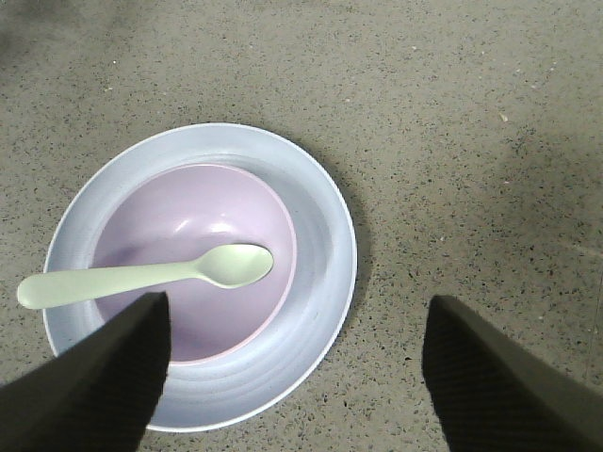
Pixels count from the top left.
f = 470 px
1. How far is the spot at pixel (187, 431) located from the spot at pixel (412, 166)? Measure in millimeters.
252mm
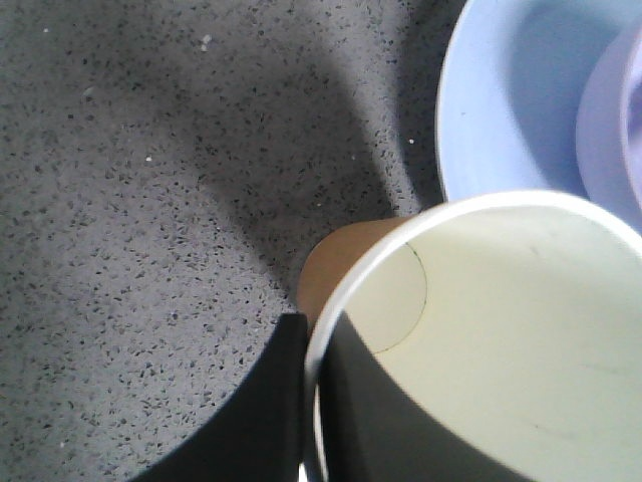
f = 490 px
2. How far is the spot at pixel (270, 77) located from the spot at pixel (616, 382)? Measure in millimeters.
175mm
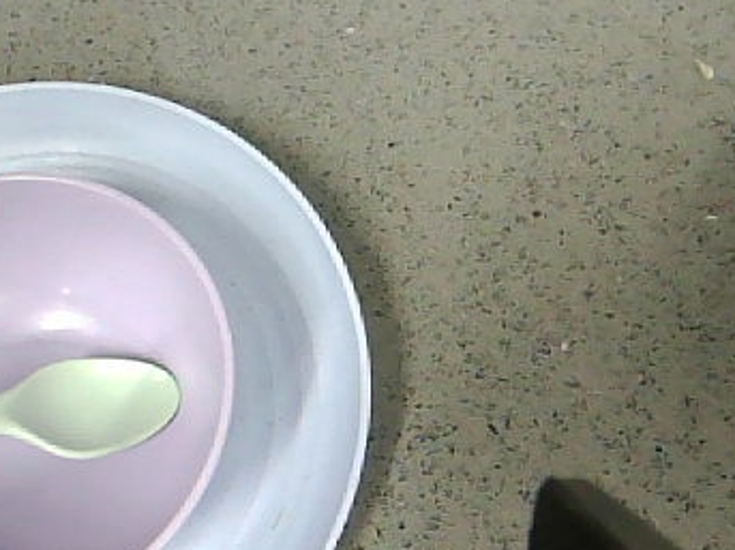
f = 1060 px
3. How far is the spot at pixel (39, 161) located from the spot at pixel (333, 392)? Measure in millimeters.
138mm
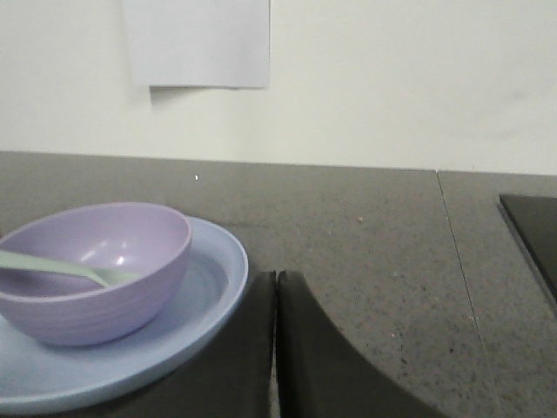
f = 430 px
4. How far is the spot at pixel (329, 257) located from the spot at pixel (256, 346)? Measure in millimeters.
321mm
